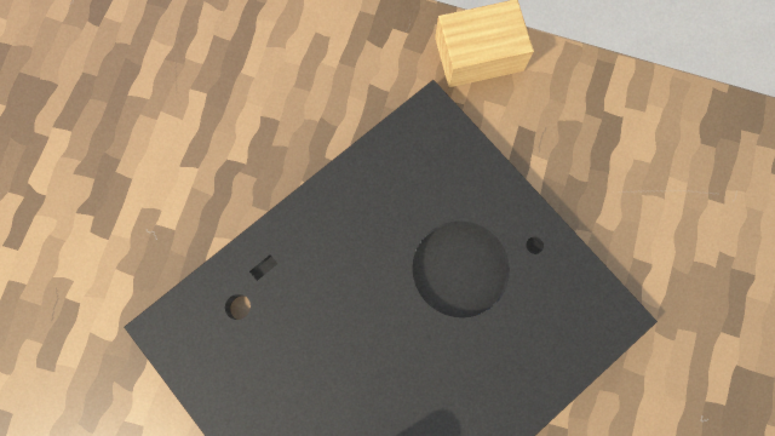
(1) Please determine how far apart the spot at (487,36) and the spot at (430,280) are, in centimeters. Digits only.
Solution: 11
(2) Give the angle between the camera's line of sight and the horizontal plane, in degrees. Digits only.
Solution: 78
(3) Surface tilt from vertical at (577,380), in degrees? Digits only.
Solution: 90
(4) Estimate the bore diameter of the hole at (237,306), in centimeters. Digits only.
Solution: 1
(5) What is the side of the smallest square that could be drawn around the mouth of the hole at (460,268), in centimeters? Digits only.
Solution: 4
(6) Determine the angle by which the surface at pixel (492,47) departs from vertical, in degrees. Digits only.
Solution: 90
